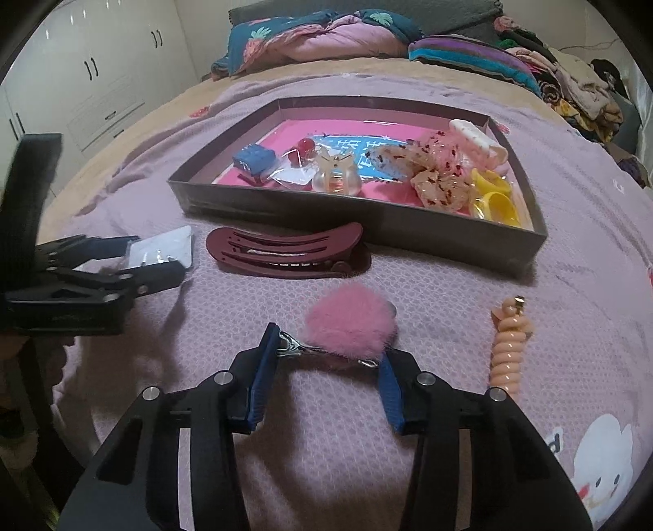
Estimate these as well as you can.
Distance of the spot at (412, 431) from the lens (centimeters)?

Around 6.1 cm.

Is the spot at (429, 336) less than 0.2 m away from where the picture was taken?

yes

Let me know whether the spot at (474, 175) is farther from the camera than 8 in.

no

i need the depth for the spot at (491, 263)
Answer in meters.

Its depth is about 0.134 m.

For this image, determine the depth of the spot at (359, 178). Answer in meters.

Somewhere near 0.179 m.

